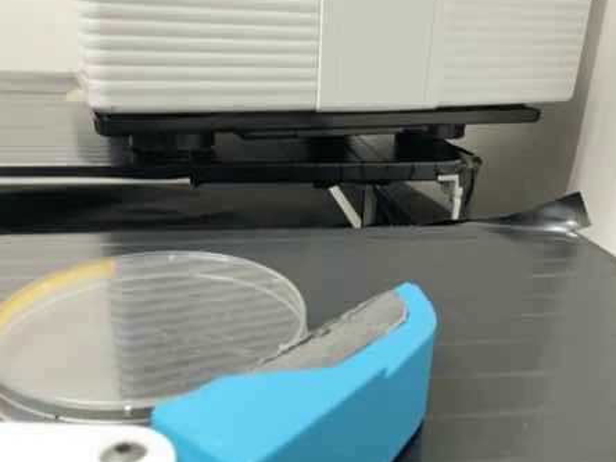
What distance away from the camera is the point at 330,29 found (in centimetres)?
34.4

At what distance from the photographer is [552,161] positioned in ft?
1.53

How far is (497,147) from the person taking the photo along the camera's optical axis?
0.53 meters

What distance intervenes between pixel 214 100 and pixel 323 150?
0.12 meters

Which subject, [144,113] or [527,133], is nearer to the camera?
[144,113]

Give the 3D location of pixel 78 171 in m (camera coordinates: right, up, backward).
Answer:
(-0.148, 0.039, -0.408)

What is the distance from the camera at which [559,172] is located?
45.8 cm

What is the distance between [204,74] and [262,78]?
0.105 ft

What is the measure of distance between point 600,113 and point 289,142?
0.21 meters

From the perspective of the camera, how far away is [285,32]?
33.9 centimetres

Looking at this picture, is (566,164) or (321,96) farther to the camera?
(566,164)

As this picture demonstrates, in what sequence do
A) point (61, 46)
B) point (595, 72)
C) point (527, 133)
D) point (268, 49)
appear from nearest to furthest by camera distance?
point (268, 49)
point (595, 72)
point (527, 133)
point (61, 46)

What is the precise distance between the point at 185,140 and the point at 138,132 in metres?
0.07

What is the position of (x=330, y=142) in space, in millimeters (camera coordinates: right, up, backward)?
(17, 65, -459)

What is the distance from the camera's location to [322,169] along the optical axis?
41.4 cm

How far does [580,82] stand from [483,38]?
9.9 cm

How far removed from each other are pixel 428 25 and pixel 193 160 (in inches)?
6.79

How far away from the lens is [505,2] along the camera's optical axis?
14.28 inches

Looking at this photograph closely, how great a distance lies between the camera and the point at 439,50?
367 millimetres

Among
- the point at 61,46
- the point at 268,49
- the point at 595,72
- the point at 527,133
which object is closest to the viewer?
the point at 268,49

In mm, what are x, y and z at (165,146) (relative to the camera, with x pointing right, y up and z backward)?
(-97, 58, -427)

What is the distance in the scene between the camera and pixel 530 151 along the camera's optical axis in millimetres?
489
